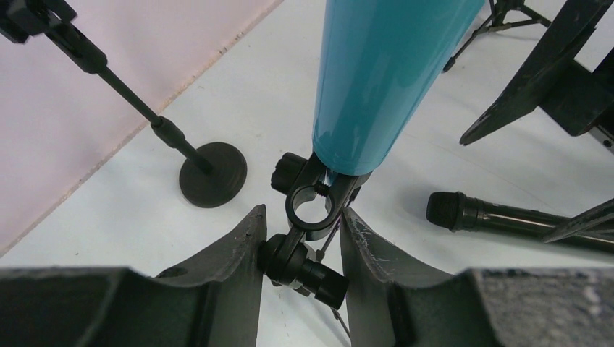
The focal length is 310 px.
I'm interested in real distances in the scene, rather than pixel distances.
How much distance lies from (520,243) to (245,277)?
0.402m

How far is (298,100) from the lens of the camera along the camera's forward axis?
528 millimetres

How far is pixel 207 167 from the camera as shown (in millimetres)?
469

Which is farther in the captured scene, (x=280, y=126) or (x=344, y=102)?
(x=280, y=126)

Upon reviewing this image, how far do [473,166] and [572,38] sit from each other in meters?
0.245

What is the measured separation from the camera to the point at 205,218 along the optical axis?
18.37 inches

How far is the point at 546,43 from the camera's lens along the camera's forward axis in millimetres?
214

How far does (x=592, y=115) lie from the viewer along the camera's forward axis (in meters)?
0.226

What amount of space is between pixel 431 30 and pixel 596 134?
0.865ft

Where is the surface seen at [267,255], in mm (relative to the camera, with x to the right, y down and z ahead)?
(-15, 30, 115)

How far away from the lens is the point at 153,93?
0.573 m

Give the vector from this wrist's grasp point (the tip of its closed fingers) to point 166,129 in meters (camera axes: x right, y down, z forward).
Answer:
(-0.168, -0.072, 0.220)

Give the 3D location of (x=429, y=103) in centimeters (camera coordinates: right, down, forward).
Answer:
(18.5, -10.9, 48.0)

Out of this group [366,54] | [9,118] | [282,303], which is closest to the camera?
[366,54]

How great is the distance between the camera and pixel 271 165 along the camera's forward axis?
1.591 feet

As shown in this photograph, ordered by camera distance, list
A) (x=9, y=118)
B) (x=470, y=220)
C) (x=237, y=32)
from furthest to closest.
(x=237, y=32) > (x=9, y=118) > (x=470, y=220)

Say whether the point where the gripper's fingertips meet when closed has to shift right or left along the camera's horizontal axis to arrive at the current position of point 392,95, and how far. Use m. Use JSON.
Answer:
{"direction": "right", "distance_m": 0.022}

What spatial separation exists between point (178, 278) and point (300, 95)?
49.2 cm

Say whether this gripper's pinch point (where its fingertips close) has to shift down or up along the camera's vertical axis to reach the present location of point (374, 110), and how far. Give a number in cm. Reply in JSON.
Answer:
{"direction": "up", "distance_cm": 3.6}

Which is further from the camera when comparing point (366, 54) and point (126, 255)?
point (126, 255)

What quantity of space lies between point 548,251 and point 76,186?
0.723m

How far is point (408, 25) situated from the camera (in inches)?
2.37

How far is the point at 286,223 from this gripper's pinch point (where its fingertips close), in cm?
29.7

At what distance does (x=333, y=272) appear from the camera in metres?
0.112

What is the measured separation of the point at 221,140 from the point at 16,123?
0.930ft

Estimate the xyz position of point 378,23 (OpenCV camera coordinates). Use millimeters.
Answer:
(14, -30, 61)

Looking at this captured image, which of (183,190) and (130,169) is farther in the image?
(130,169)
